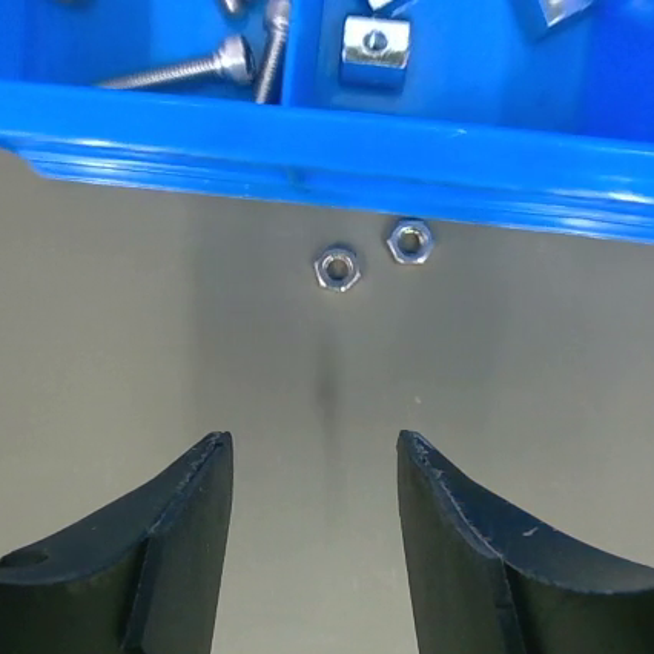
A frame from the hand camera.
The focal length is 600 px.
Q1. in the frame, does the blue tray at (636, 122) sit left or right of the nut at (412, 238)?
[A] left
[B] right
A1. [B] right

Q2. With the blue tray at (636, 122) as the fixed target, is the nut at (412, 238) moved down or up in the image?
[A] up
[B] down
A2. [A] up

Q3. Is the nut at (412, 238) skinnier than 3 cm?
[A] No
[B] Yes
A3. [B] Yes

